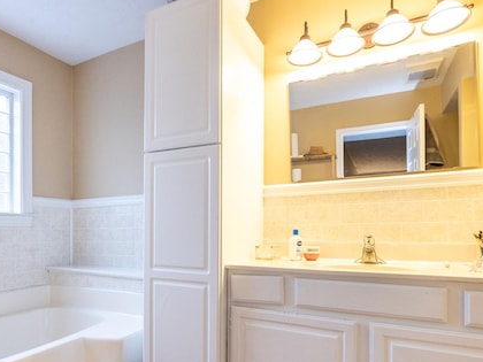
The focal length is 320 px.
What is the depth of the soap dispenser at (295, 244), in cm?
181.2
